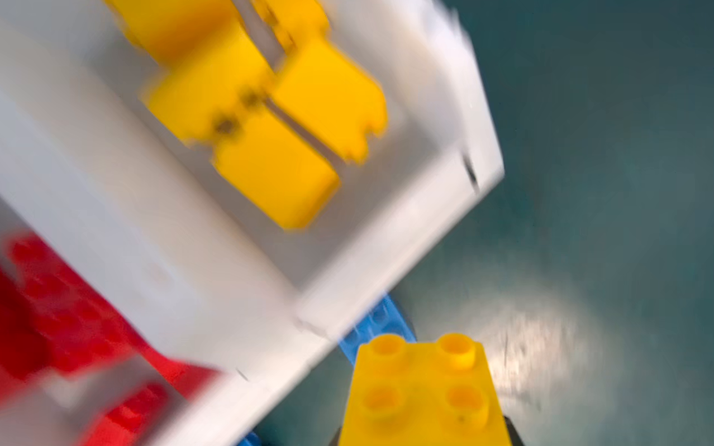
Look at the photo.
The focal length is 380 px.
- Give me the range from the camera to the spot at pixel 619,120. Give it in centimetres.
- Around 18 cm
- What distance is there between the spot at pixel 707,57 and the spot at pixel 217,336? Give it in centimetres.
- Around 26 cm
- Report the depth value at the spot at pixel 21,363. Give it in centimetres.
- Around 19 cm
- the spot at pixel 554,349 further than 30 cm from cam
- No
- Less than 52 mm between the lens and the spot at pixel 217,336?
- No
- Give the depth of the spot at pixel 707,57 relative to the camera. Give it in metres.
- Around 0.17 m
